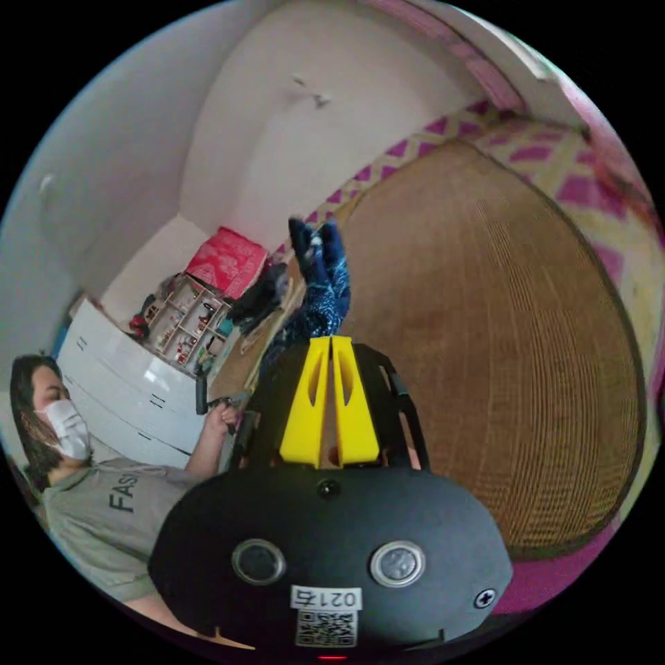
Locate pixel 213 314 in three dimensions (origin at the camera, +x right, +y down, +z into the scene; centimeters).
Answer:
(-207.1, -39.9, 296.7)

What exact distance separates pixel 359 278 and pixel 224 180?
288.1 cm

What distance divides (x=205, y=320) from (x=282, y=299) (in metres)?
2.67

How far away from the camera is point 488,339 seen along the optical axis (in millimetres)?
262

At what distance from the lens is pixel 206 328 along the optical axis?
2884 mm

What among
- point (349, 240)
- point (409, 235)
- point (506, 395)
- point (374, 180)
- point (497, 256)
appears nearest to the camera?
point (506, 395)

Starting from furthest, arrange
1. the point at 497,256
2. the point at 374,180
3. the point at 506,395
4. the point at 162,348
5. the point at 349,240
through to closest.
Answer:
the point at 162,348, the point at 374,180, the point at 349,240, the point at 497,256, the point at 506,395

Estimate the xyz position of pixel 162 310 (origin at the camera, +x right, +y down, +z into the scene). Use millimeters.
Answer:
(-2782, -443, 2422)

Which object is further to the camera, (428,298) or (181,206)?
(181,206)

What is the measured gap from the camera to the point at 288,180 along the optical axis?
188.4cm

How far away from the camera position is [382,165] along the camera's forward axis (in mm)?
1408

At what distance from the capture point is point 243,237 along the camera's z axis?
2.97 m

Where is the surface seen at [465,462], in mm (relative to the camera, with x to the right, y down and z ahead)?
(173, 165, 196)

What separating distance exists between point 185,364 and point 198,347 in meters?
0.37

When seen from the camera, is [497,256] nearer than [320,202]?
Yes

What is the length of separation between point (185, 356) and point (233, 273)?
1.58 m

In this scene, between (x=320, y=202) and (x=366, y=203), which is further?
(x=320, y=202)

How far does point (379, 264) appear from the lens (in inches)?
24.92

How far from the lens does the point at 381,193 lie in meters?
1.19

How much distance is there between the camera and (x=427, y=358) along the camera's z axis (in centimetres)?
33.3

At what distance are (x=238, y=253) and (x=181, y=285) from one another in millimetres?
1116

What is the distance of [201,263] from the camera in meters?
2.63

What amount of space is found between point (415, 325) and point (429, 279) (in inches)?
5.28
